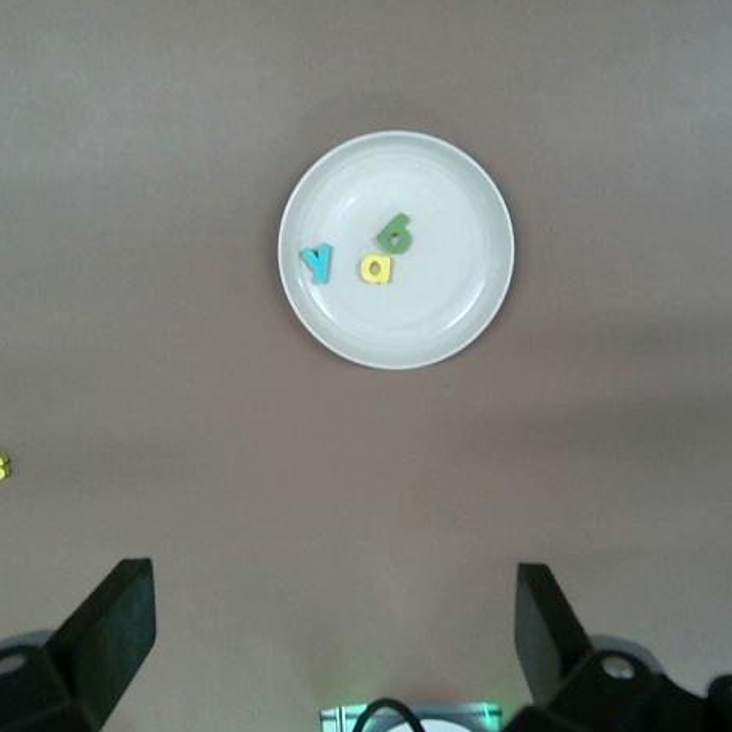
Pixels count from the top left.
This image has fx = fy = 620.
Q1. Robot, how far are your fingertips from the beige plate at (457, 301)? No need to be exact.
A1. 402 millimeters

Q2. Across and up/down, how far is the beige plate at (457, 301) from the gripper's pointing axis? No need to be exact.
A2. right: 82 millimeters / up: 60 millimeters

